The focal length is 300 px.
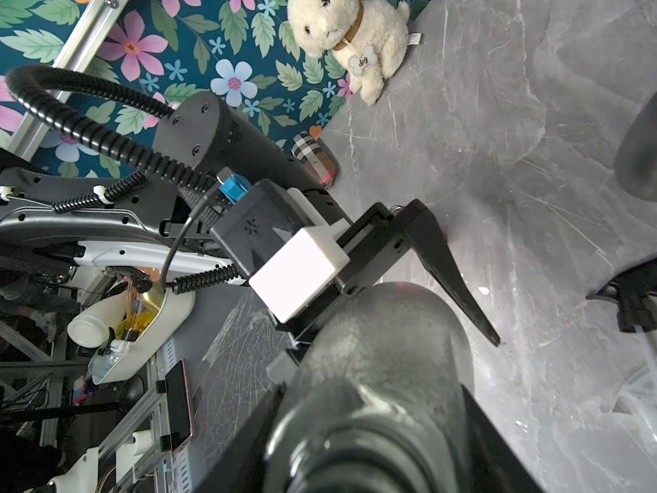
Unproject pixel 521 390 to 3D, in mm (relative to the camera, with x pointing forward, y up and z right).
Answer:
(344, -158, 229)

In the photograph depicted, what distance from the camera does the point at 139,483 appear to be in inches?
29.74

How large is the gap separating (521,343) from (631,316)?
11.1 cm

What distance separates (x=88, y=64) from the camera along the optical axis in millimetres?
490

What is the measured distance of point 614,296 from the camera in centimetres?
30.5

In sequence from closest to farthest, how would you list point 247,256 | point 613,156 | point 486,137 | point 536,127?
point 247,256, point 613,156, point 536,127, point 486,137

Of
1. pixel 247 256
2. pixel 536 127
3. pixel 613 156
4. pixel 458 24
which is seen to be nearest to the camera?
pixel 247 256

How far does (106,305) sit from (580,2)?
1.16m

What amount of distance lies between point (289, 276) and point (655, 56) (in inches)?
21.00

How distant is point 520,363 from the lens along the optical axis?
35.1cm

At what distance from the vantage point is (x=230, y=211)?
121 mm

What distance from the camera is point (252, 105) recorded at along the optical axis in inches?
25.90

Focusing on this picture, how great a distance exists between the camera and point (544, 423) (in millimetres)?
323

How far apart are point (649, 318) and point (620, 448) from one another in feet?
0.41

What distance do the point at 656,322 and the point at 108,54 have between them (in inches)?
32.16

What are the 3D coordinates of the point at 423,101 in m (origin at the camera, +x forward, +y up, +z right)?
(0.533, 0.251, 0.177)

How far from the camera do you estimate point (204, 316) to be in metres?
0.78

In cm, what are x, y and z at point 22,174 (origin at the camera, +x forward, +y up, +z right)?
(32.6, 6.7, -29.9)

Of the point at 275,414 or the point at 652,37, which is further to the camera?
the point at 652,37

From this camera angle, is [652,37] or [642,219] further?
[652,37]

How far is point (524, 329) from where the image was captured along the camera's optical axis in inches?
14.00

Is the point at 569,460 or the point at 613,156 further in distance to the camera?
the point at 613,156

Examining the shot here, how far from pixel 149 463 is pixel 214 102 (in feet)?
2.71
